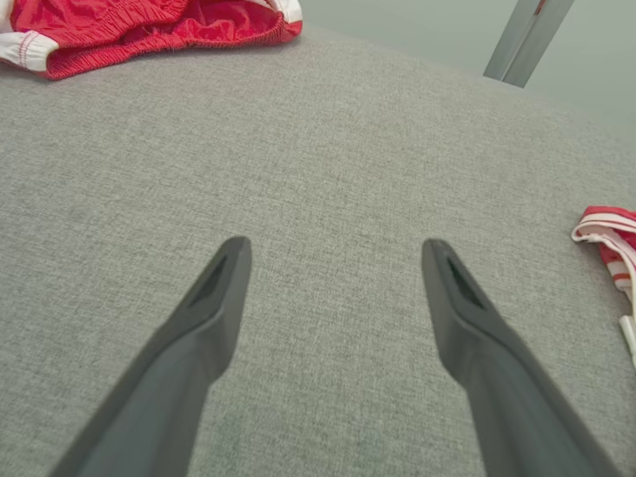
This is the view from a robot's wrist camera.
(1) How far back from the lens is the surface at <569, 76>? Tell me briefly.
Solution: I'd say 68.0 cm.
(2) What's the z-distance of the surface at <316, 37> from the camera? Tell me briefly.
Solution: Roughly 38.1 cm.
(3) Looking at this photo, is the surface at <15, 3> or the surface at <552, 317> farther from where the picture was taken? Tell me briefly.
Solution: The more distant is the surface at <15, 3>.
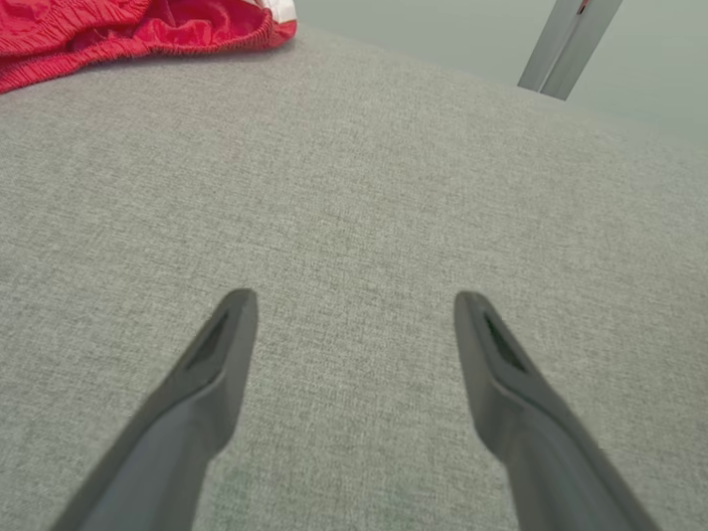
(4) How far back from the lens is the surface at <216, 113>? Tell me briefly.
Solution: I'd say 25.9 cm.
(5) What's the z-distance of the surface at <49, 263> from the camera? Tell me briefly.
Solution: Roughly 17.3 cm.
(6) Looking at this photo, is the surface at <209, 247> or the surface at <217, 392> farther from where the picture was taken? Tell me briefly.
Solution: The more distant is the surface at <209, 247>.
